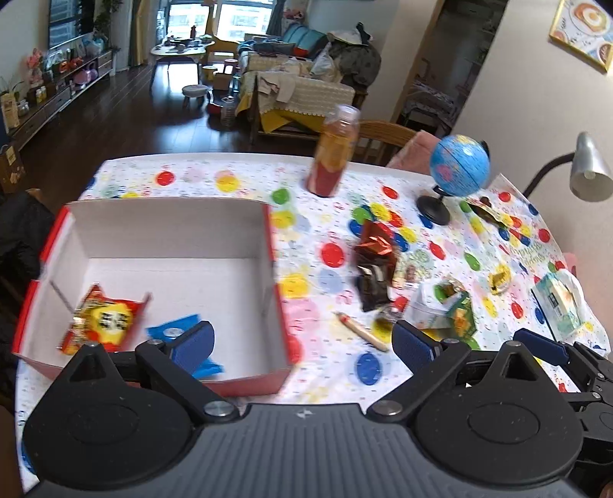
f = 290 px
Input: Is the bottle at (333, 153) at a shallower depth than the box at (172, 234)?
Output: nope
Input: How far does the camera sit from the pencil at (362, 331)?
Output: 37.7 centimetres
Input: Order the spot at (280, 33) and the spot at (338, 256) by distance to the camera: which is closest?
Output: the spot at (338, 256)
